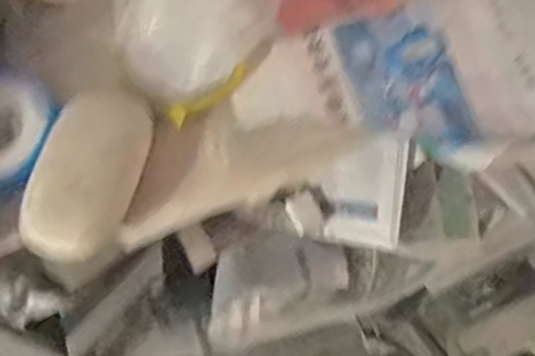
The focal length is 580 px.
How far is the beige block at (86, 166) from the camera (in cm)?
33.0
